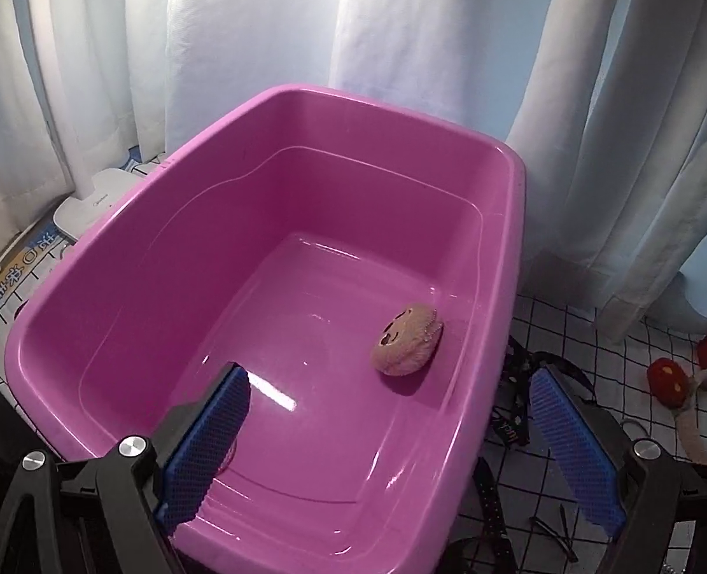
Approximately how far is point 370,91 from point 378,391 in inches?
11.32

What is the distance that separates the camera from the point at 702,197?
243mm

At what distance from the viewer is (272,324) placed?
0.392 metres

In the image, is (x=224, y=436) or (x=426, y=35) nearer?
(x=224, y=436)

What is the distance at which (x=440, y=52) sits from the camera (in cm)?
27.8

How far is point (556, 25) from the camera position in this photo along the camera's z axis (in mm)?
213

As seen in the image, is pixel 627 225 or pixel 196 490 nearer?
pixel 196 490

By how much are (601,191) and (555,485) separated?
0.292m

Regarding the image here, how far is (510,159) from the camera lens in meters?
0.292

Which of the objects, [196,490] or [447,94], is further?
[447,94]

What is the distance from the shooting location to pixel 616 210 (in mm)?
322

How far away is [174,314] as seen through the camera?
311 mm

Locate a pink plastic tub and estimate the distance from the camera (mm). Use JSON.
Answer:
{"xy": [493, 167], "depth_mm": 309}

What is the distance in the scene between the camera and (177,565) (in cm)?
5.0

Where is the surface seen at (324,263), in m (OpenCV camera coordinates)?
(-0.034, -0.026, 0.448)

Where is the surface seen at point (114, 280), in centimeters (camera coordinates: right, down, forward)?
(-16.5, -0.2, 23.4)

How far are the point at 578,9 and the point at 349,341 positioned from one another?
1.174ft

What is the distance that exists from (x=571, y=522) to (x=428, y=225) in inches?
13.27
